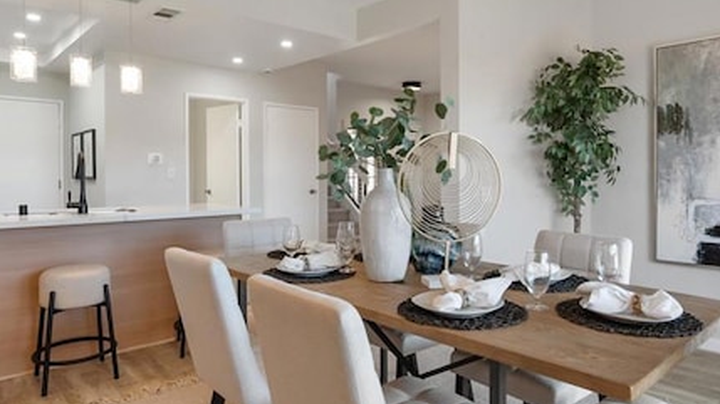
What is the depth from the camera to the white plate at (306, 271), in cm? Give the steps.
Edge pixels: (273, 269), (339, 270)
Real size across the view ≈ 24.4 cm
Size in pixels = √((339 - 273)² + (270 - 269)²) = 66 px
Focal length ≈ 520 px
Depth = focal length · real size / size in pixels = 520 · 24.4 / 66 = 192.2 cm
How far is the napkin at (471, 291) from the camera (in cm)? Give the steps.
Edge pixels: (434, 295), (504, 294)
Real size across the view ≈ 19.4 cm
Size in pixels = √((504 - 434)² + (295 - 294)²) = 70 px
Depth = focal length · real size / size in pixels = 520 · 19.4 / 70 = 144.1 cm
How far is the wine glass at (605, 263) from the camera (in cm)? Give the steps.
Edge pixels: (607, 240), (606, 281)
Real size across the view ≈ 12.4 cm
Size in pixels = √((607 - 606)² + (281 - 240)²) = 41 px
Depth = focal length · real size / size in pixels = 520 · 12.4 / 41 = 157.3 cm
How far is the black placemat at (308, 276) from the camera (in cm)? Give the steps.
Edge pixels: (262, 273), (355, 274)
Real size across the view ≈ 33.9 cm
Size in pixels = √((355 - 262)² + (274 - 273)²) = 93 px
Depth = focal length · real size / size in pixels = 520 · 33.9 / 93 = 189.5 cm
